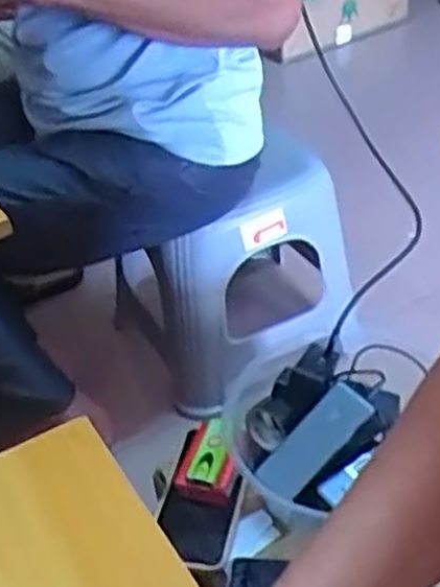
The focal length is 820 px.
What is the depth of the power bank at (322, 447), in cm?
75.9
